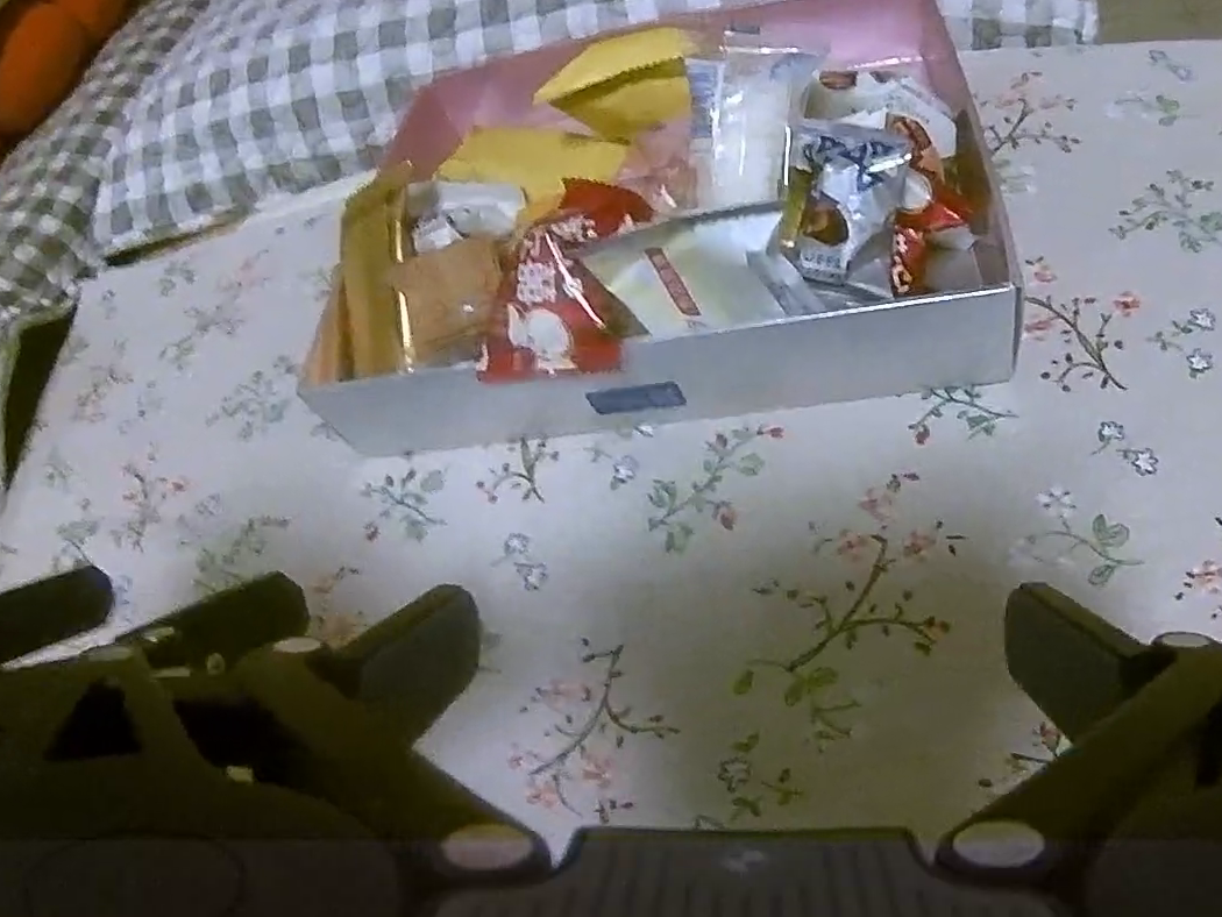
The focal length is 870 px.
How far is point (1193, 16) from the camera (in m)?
0.930
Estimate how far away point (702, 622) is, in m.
0.254
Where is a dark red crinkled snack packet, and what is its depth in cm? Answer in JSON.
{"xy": [551, 308], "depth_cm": 25.8}
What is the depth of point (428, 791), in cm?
6.3
